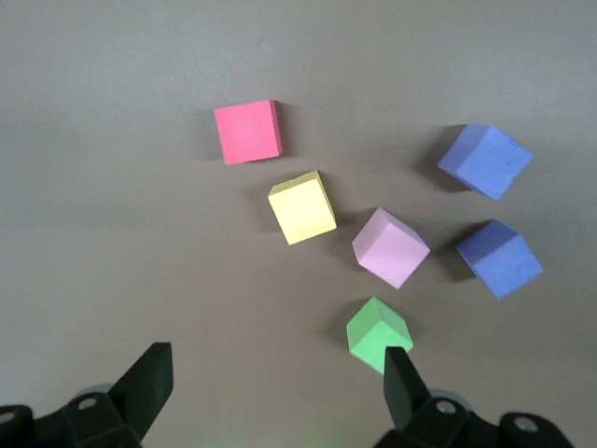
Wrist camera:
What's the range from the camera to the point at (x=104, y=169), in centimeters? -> 46.2 cm.
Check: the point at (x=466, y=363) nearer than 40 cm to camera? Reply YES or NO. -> NO.
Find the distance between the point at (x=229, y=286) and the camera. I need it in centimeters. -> 51.0 cm.
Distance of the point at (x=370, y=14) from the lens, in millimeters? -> 400 mm.
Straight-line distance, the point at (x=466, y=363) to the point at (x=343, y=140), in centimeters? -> 38.1 cm.
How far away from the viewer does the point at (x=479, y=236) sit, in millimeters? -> 461 mm.
